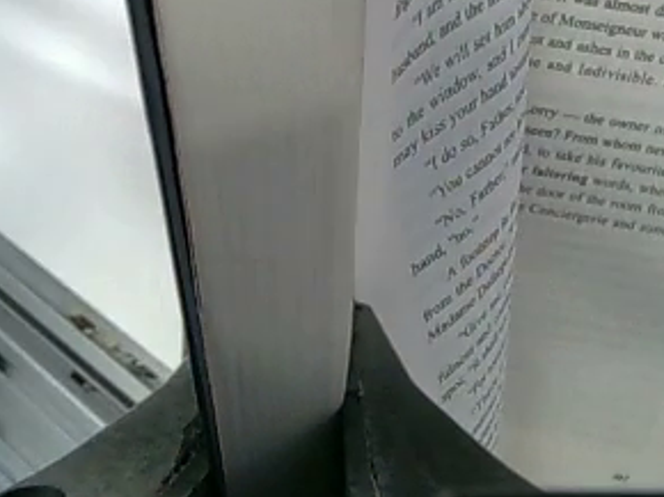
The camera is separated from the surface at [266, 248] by 8.3 centimeters.
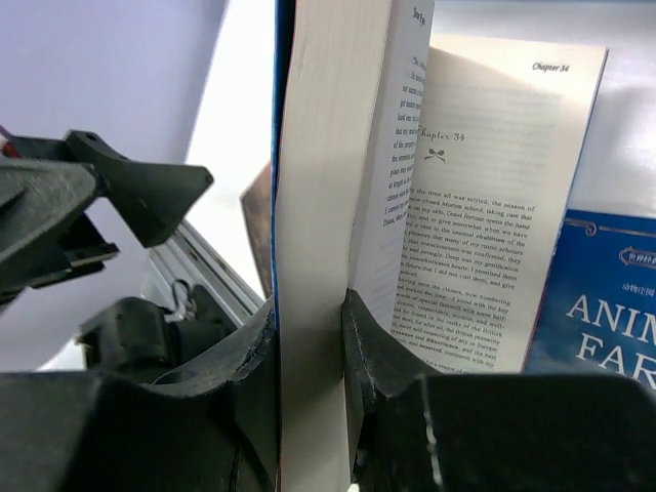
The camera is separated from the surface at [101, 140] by 29.5 centimeters.
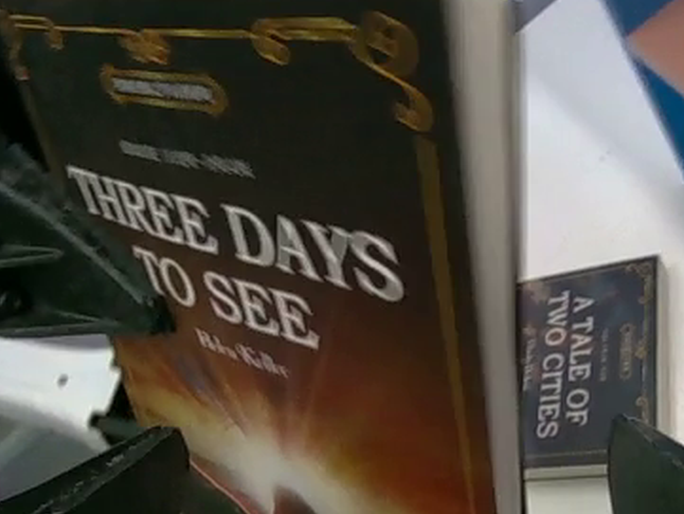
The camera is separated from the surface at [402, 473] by 16.3 centimeters.
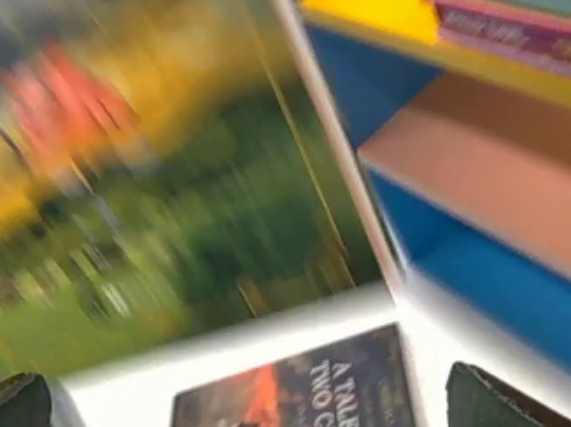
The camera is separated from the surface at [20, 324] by 21.7 centimeters.
